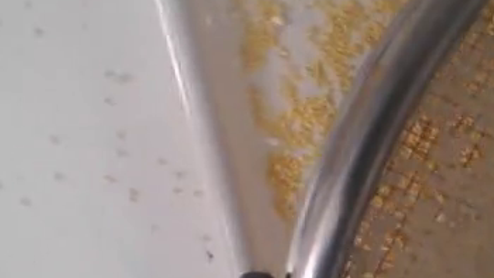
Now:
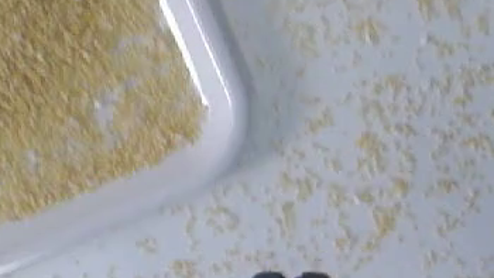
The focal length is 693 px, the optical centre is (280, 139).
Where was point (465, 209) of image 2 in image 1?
out of view
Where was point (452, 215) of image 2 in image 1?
out of view
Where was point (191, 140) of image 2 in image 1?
out of view
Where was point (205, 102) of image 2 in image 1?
out of view
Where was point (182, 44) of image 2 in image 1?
out of view
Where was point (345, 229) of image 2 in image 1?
out of view
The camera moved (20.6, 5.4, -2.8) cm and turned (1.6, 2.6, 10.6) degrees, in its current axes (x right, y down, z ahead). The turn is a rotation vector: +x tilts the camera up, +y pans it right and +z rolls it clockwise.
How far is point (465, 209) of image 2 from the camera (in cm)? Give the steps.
Same point in image 1: out of view, so can't triangulate
Estimated depth ≈ 27.9 cm
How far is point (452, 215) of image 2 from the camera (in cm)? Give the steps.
Same point in image 1: out of view, so can't triangulate
Estimated depth ≈ 27.9 cm
